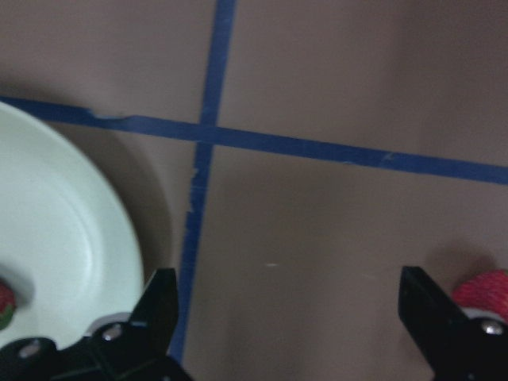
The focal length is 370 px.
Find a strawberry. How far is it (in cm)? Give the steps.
Pixel: (8, 302)
Edges: (7, 286), (7, 325)
Size in the image = 325 - 286 = 39 px
Real size: about 2.3 cm
Distance = focal length * real size / size in the image = 370 * 2.3 / 39 = 21.8 cm
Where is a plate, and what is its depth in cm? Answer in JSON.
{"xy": [71, 266], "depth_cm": 21.8}
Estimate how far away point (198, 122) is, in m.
0.198
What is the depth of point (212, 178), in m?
0.207
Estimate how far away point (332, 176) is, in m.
0.205
